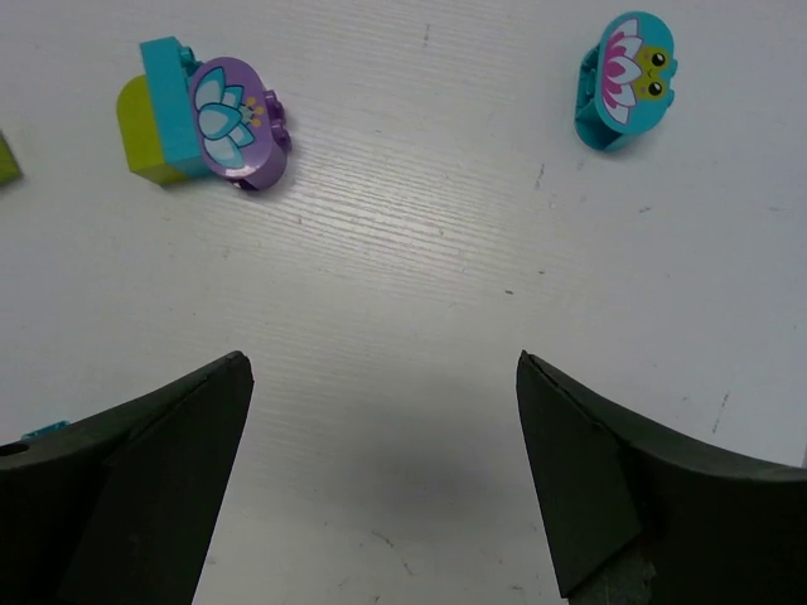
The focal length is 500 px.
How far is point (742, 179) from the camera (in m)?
0.285
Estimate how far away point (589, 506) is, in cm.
9.3
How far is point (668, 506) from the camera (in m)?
0.066
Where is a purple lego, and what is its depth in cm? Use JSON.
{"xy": [245, 141], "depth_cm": 25.3}
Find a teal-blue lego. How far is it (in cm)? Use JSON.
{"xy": [169, 62], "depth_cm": 25.2}
